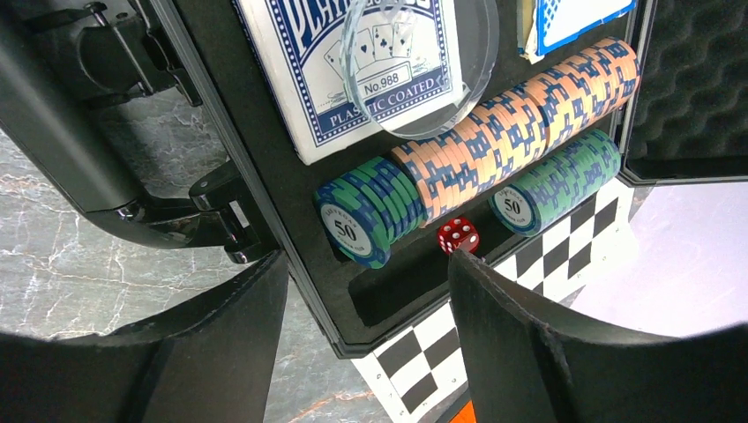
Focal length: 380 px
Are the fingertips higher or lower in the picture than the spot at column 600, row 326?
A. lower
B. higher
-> B
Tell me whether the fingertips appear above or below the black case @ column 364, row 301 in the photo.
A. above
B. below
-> A
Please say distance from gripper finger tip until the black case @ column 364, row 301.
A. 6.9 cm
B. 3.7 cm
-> A
